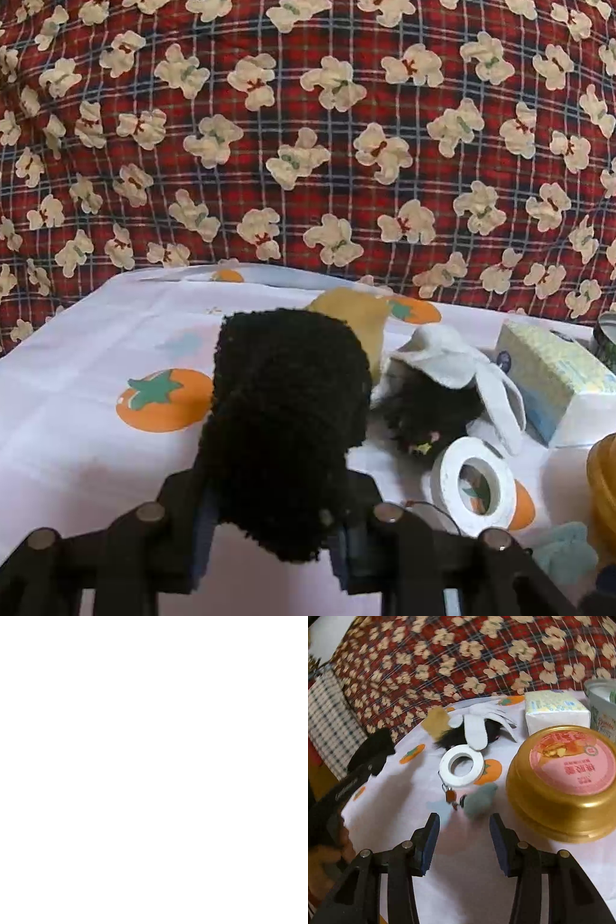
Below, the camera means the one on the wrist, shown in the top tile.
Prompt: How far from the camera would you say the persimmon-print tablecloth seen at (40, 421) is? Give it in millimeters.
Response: It's about 213mm away.

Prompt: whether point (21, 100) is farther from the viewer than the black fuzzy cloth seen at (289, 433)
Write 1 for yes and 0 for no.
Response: 1

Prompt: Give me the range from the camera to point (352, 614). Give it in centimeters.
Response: Looks like 12.3cm.

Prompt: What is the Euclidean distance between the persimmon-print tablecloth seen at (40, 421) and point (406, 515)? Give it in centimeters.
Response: Around 26.7cm.

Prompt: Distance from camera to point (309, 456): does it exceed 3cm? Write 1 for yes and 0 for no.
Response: 1

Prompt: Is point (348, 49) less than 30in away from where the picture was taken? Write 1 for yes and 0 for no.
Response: 1

